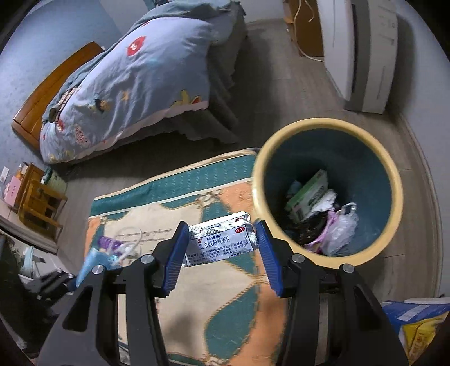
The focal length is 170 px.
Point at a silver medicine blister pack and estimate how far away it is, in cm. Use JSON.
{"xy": [221, 243], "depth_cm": 11.4}
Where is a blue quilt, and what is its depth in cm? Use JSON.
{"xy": [135, 84], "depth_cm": 38.0}
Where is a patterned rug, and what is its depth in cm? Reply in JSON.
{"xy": [225, 310], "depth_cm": 20.9}
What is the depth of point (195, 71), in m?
0.32
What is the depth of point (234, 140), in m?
0.62
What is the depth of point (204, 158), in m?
0.69
